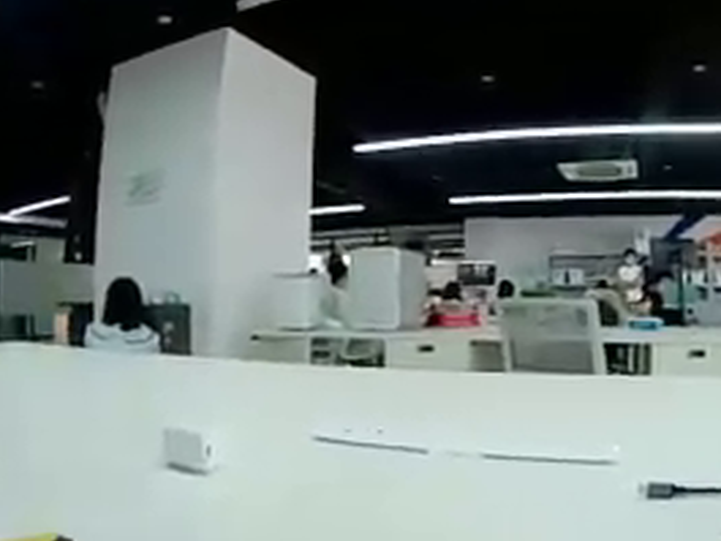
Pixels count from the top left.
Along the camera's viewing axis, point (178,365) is 1.253 m out.
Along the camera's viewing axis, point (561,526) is 0.309 m out.
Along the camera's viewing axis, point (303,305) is 2.975 m out.
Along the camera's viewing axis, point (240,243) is 3.314 m out.
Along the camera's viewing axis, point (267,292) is 3.531 m out.
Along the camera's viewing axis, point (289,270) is 3.727 m out.
